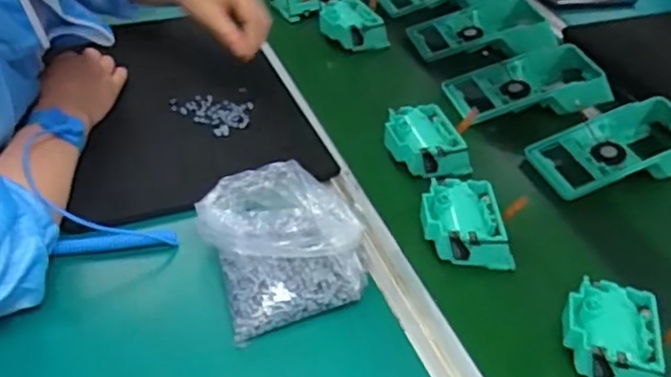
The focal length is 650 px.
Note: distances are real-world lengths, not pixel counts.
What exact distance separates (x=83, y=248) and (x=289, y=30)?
482 mm

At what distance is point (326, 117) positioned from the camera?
793mm

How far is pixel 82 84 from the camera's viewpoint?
61.6cm

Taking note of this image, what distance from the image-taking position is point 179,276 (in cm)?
54.9

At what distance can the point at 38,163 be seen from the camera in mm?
550

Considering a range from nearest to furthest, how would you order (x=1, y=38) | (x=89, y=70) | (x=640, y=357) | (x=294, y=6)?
(x=640, y=357) → (x=1, y=38) → (x=89, y=70) → (x=294, y=6)

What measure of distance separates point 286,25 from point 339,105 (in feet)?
0.585

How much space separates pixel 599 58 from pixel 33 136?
2.278ft

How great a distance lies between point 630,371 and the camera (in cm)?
46.1

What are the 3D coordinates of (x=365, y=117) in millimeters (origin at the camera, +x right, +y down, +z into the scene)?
(35, -83, 756)

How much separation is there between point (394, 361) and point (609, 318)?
0.167m

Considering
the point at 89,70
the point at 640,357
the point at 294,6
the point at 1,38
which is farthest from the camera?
the point at 294,6

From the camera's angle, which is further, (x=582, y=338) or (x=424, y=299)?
(x=424, y=299)

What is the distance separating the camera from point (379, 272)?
20.94 inches

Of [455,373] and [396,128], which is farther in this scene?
[396,128]

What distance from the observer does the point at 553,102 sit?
2.485ft

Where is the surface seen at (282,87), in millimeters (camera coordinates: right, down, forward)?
(-59, -113, 729)

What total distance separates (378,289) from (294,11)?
521 millimetres

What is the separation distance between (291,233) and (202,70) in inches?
13.39

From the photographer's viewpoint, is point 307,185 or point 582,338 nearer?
point 582,338

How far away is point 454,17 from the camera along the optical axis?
0.908m

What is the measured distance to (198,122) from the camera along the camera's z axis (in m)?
0.671

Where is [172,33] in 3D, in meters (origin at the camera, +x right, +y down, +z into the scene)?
(-0.210, -0.199, 0.837)
